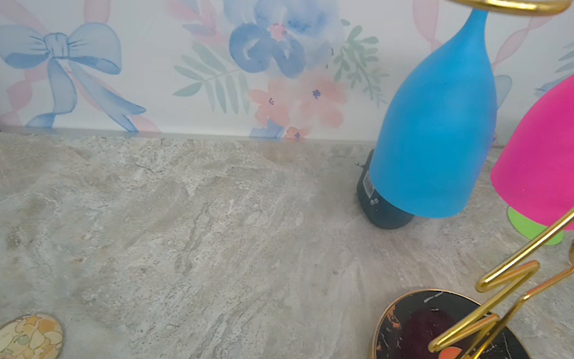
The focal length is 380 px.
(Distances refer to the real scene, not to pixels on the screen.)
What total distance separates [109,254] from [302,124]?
31.9 cm

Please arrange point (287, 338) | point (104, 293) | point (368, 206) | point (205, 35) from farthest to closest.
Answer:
1. point (205, 35)
2. point (368, 206)
3. point (104, 293)
4. point (287, 338)

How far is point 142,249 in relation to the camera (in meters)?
0.409

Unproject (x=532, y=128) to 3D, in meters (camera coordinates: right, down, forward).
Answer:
(0.185, -0.035, 0.268)

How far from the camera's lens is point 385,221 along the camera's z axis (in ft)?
1.457

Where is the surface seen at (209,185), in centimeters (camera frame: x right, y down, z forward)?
(-9.5, 0.9, 48.6)

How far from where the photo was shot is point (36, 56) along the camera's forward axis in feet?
1.677

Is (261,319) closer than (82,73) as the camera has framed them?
Yes

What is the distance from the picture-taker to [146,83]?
539 millimetres

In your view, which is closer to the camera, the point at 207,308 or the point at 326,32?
the point at 207,308

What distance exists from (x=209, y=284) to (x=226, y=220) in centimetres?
8.3

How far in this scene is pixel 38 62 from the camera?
51.7 centimetres

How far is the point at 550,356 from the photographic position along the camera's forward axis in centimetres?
34.6

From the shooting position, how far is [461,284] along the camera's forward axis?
1.318ft

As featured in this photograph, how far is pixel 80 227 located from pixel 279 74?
304mm

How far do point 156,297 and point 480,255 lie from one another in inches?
14.48

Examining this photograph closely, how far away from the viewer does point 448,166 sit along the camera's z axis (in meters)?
0.247

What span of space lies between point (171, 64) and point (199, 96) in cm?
5.2

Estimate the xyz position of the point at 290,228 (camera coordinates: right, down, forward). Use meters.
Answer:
(0.006, 0.055, 0.445)

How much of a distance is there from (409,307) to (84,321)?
0.980 ft

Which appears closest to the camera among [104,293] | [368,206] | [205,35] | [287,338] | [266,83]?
[287,338]

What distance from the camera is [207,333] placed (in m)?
0.345

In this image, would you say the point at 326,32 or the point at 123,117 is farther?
the point at 123,117
